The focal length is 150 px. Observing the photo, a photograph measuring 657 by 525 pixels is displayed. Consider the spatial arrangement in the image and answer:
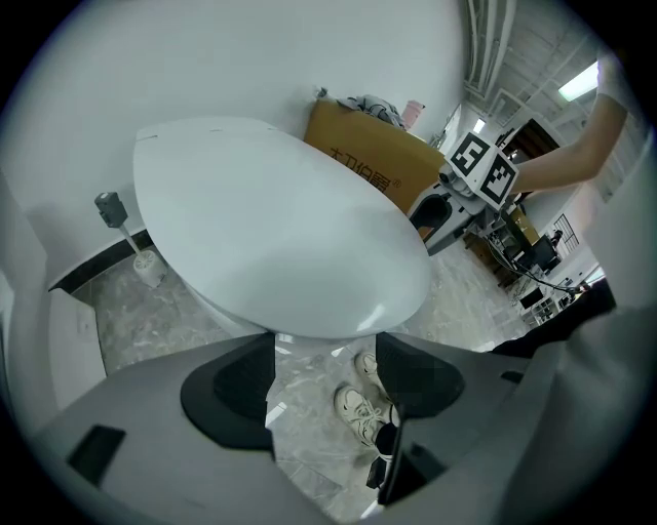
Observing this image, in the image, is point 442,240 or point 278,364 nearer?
point 442,240

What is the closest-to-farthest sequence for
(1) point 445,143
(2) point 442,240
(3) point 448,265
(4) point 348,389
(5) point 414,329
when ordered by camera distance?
(2) point 442,240
(4) point 348,389
(5) point 414,329
(3) point 448,265
(1) point 445,143

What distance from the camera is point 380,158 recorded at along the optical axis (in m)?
0.547

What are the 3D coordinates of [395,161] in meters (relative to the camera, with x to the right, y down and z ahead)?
(0.270, -0.387, 0.518)

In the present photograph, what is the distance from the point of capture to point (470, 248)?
2.229m

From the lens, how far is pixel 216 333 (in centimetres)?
41.3

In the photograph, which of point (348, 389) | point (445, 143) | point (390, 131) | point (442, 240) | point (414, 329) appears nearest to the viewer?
point (442, 240)

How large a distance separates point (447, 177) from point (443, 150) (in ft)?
13.602

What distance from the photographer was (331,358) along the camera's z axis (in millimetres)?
512

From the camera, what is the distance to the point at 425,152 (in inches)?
17.19

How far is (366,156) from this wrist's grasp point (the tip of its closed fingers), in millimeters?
699

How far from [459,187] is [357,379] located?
25.34 inches

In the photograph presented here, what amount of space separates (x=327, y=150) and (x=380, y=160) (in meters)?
0.280

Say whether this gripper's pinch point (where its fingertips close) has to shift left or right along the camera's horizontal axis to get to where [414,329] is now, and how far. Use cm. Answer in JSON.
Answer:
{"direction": "right", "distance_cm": 46.4}

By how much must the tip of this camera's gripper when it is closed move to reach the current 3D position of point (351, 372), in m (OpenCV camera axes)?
(0.084, 0.370, 0.390)

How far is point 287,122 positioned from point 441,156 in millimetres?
697

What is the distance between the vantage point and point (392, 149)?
50.0 centimetres

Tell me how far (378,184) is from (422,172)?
0.610 ft

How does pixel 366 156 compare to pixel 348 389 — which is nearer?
pixel 348 389

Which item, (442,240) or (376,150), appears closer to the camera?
(442,240)

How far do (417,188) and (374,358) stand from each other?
66.9 cm

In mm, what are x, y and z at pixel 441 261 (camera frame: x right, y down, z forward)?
(1166, 20, 1360)

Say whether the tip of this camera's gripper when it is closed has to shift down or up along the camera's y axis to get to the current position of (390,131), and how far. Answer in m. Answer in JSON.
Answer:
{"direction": "up", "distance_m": 0.551}

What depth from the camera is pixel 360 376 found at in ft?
1.620

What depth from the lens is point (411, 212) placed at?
25.4cm

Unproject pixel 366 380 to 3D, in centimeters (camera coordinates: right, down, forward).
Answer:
(14.8, 44.8, 47.6)

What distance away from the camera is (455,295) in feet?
3.598
